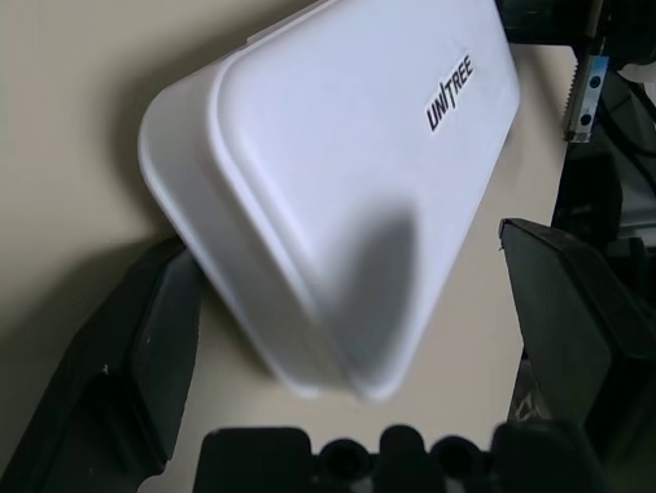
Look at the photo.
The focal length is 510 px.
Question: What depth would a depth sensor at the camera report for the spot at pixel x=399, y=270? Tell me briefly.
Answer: It's 128 mm away.

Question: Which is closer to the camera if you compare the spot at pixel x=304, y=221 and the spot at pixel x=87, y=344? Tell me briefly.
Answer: Closer: the spot at pixel x=87, y=344

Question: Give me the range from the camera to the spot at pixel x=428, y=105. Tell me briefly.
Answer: The depth is 153 mm.

